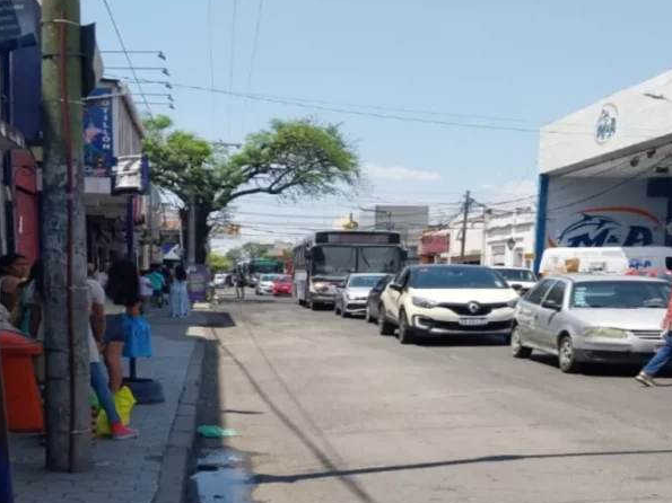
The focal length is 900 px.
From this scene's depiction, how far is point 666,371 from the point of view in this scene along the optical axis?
1281cm

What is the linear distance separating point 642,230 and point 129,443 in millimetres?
37888

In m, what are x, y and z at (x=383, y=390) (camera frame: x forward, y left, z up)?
(11.14, -0.58, -1.72)

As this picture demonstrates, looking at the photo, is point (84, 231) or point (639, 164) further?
point (639, 164)

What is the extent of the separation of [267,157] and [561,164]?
16027mm

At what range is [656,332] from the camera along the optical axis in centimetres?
1215

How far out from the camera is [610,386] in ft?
37.2

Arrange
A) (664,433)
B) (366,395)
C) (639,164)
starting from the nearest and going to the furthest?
1. (664,433)
2. (366,395)
3. (639,164)

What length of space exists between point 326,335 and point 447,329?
13.6ft

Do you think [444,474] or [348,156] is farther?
[348,156]

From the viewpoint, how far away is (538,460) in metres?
7.05

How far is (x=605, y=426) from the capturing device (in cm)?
844

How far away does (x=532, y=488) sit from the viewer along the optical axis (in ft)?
20.3

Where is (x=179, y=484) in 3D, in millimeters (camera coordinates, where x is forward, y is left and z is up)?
(6159, 1064, -1581)

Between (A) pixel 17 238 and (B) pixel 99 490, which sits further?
(A) pixel 17 238

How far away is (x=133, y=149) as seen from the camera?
40500 mm

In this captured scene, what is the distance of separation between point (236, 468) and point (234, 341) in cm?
1247

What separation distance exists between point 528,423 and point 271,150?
40703 millimetres

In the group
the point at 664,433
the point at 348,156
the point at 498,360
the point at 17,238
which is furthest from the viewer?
the point at 348,156

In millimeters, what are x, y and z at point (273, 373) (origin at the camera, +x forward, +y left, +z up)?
(13314, 911, -1800)

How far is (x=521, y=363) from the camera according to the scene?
1411 cm

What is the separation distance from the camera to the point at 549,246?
41.8 m

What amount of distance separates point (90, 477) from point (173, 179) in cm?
4148
